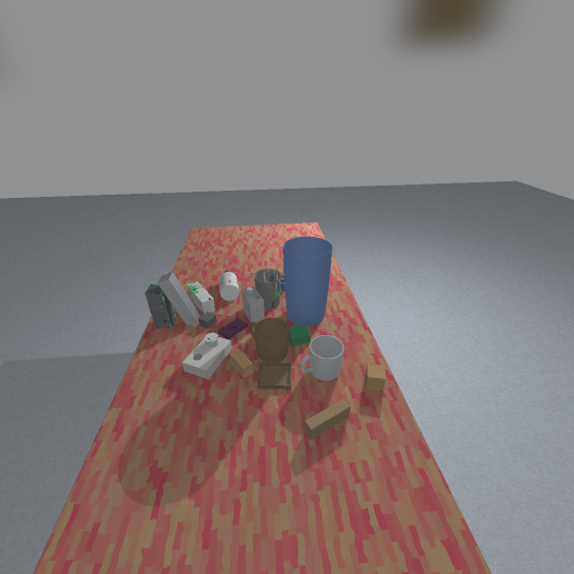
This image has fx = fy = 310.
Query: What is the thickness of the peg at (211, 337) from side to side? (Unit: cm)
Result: approximately 3.5 cm
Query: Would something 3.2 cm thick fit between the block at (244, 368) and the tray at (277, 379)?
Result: no
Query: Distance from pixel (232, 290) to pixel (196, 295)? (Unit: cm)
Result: approximately 11.4 cm
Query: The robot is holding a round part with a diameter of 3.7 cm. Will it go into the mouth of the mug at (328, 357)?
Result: yes
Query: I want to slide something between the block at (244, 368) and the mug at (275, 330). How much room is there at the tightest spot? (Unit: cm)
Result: approximately 3.7 cm
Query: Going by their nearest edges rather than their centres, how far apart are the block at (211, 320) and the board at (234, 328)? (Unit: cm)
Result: approximately 3.6 cm
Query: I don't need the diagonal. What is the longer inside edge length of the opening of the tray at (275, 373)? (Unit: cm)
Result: approximately 7.5 cm
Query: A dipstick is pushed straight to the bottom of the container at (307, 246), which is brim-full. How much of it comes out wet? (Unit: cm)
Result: approximately 22.8 cm
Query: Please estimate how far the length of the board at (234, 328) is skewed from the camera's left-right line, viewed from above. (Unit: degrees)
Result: approximately 50 degrees
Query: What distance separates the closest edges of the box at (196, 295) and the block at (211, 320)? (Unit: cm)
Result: approximately 2.3 cm
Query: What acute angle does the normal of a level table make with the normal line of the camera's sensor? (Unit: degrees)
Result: approximately 58 degrees
